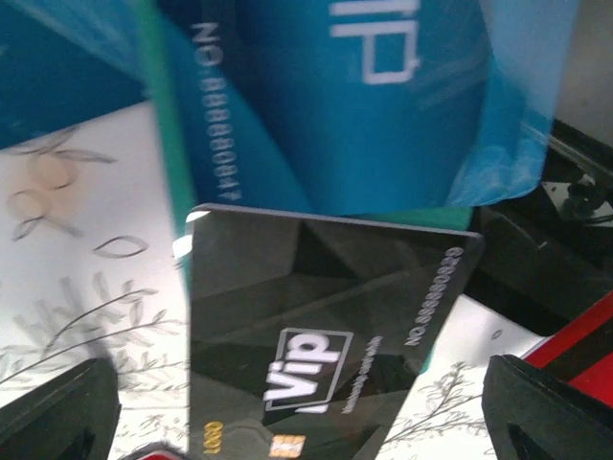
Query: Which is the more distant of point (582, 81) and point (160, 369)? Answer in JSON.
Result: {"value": "point (160, 369)"}
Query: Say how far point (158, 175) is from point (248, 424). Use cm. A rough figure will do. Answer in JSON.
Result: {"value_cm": 7}
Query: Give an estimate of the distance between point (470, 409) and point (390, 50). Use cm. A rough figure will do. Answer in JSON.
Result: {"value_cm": 10}
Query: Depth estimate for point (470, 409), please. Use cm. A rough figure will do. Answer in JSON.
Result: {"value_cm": 11}
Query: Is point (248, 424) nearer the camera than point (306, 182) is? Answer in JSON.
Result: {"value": false}
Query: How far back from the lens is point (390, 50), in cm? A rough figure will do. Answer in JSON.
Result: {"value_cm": 6}
